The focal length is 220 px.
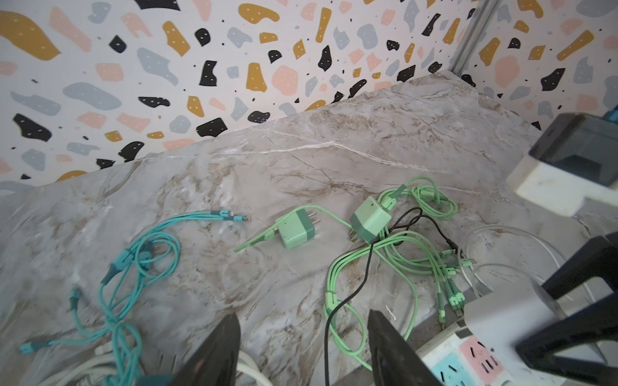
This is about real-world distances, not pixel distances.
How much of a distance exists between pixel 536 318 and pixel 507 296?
0.020 metres

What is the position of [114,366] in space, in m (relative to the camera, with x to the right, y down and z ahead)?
(-0.193, 0.157, 0.217)

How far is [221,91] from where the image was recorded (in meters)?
0.408

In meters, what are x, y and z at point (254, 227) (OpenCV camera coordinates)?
(-0.076, 0.038, 0.325)

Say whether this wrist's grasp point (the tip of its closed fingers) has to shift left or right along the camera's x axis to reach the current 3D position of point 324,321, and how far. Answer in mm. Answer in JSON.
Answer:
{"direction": "right", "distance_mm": 23}

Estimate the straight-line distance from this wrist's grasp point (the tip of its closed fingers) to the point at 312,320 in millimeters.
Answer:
184

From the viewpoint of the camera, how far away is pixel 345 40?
43.7 cm

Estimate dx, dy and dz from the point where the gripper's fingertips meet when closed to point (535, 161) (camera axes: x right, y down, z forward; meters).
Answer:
(0.128, -0.071, 0.025)

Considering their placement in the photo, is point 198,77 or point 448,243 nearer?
point 448,243

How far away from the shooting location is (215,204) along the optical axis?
13.71 inches

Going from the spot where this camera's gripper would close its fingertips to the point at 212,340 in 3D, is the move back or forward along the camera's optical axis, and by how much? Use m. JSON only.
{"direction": "back", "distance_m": 0.019}

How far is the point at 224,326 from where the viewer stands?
83mm

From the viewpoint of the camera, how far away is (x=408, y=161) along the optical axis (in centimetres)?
40.0

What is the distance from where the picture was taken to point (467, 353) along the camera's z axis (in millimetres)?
215

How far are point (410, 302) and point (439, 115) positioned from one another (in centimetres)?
39.5

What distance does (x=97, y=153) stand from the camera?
38.7cm

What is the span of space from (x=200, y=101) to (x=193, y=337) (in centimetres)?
36.2

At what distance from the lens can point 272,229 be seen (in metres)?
0.303

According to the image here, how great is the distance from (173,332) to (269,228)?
0.518ft

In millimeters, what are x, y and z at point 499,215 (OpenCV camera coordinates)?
(306, 22, 339)

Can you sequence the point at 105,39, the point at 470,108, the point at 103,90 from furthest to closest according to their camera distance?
the point at 470,108 > the point at 103,90 > the point at 105,39

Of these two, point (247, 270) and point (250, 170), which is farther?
point (250, 170)

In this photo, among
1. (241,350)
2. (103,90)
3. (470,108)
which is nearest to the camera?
(241,350)

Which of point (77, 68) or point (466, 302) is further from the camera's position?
point (77, 68)

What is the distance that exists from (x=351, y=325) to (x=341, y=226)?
123mm

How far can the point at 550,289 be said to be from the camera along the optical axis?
0.155 metres

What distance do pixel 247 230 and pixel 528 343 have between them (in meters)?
0.299
